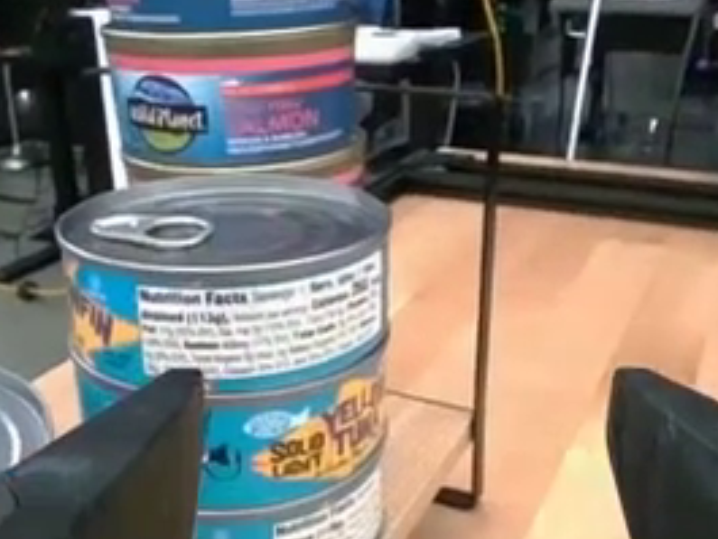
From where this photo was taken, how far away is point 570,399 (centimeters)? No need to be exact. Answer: Depth: 46 cm.
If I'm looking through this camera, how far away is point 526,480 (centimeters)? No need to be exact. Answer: The depth is 39 cm.
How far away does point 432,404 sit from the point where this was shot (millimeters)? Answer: Estimated at 370 mm.
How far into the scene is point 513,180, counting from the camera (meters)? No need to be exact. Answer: Depth: 0.81 m.
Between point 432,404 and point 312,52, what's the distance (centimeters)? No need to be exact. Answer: Straight line: 16 cm.
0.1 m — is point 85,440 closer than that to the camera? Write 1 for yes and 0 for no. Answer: 1
